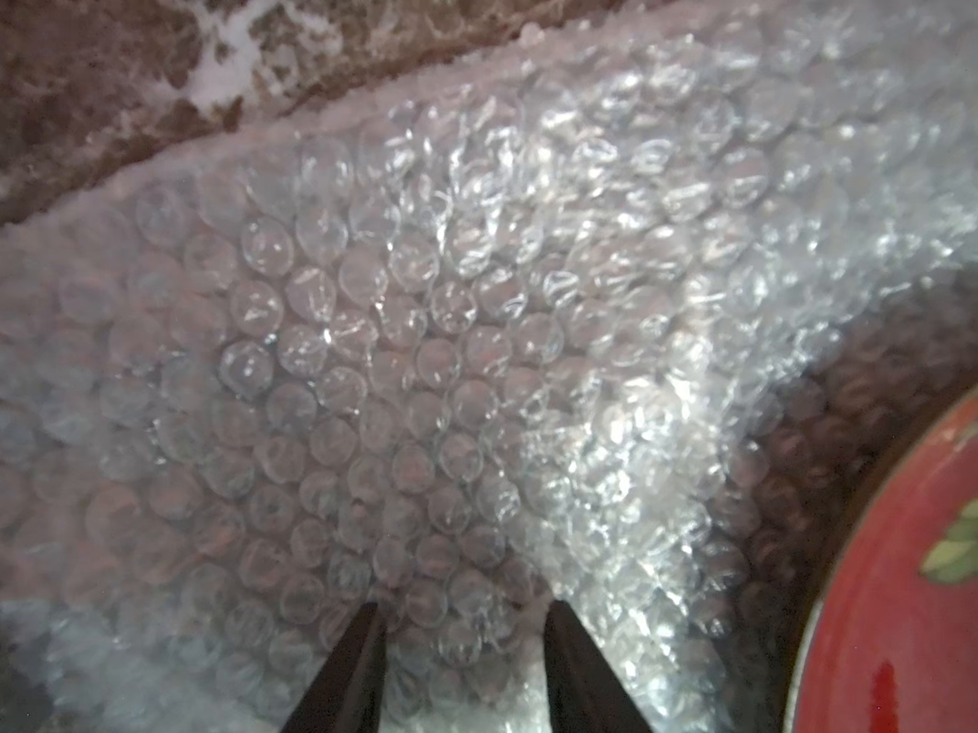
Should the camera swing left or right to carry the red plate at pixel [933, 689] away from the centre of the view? left
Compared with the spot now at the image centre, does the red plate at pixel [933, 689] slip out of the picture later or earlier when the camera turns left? earlier
